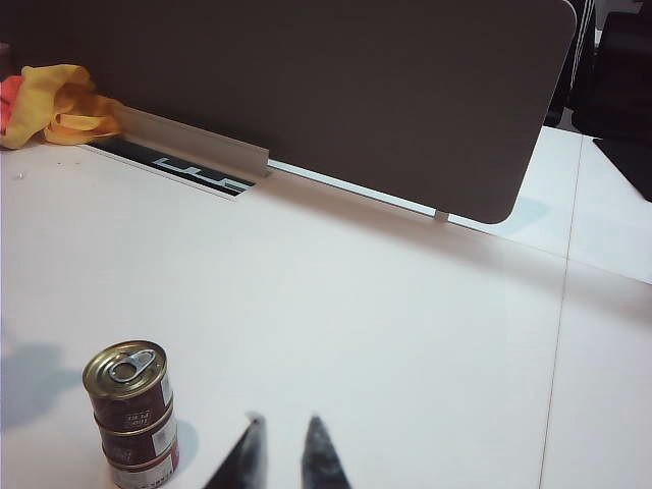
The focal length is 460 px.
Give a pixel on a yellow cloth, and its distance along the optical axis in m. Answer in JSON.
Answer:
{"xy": [61, 97], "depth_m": 0.899}

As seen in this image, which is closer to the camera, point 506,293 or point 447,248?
point 506,293

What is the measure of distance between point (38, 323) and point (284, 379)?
10.65 inches

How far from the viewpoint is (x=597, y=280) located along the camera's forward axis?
672mm

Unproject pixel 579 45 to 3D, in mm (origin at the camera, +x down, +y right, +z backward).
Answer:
(-1031, 1289, -2424)

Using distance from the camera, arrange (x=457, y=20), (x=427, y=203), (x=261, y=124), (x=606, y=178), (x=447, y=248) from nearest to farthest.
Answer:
(x=457, y=20) → (x=447, y=248) → (x=427, y=203) → (x=261, y=124) → (x=606, y=178)

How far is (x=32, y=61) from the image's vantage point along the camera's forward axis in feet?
3.282

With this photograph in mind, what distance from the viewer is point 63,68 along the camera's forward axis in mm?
869

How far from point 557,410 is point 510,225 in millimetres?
384

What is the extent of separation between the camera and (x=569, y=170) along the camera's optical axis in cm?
103.2

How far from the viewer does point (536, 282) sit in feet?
2.136

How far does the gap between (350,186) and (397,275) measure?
0.270 meters

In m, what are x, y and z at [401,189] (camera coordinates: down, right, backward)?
(-0.088, 0.117, -0.770)

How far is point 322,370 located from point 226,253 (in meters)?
0.238

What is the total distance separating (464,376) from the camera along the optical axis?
490mm

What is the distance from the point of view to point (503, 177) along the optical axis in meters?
0.683

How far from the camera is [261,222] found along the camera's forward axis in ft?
2.340

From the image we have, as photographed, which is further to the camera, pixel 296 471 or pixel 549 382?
pixel 549 382
